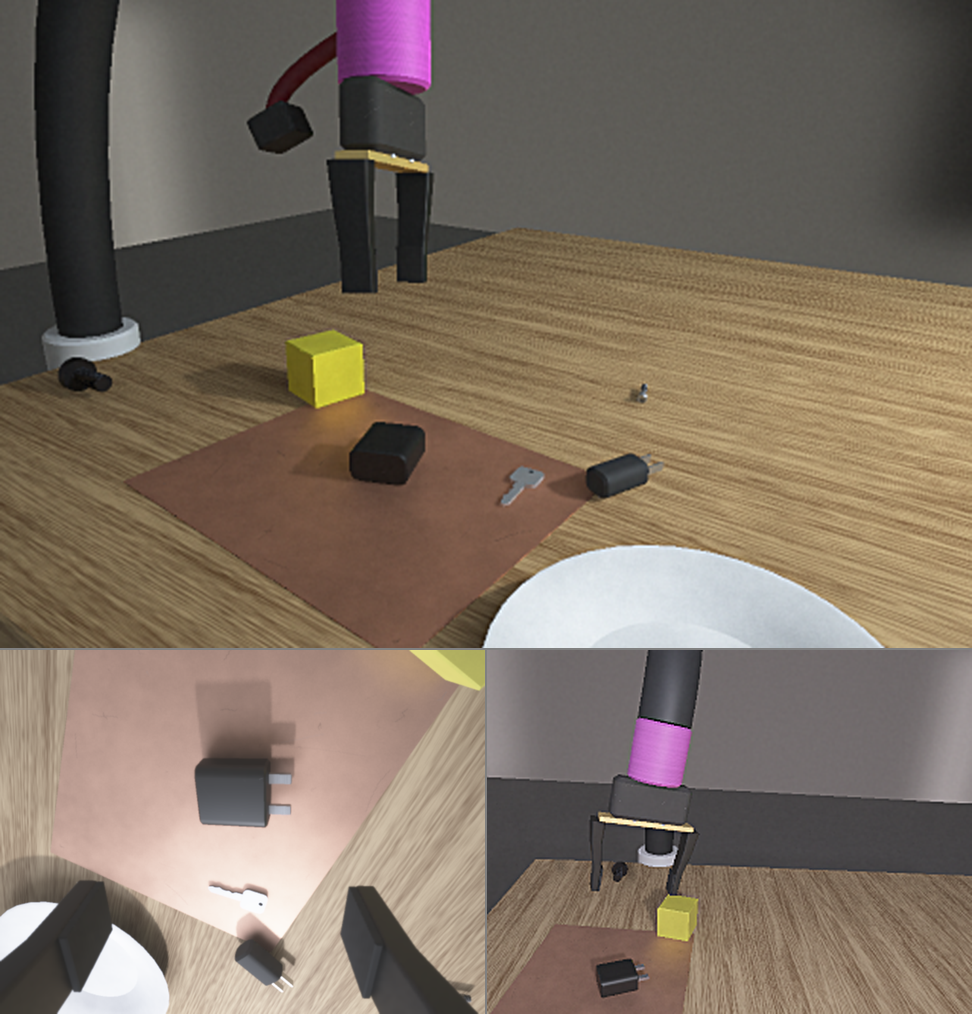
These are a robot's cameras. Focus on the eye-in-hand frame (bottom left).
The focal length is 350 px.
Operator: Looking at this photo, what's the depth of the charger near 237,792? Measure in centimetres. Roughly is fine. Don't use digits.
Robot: Twenty-two centimetres.
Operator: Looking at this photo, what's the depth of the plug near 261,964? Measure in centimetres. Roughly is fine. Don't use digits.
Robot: Thirty centimetres.
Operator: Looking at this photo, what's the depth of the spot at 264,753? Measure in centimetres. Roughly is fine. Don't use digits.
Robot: Twenty-three centimetres.
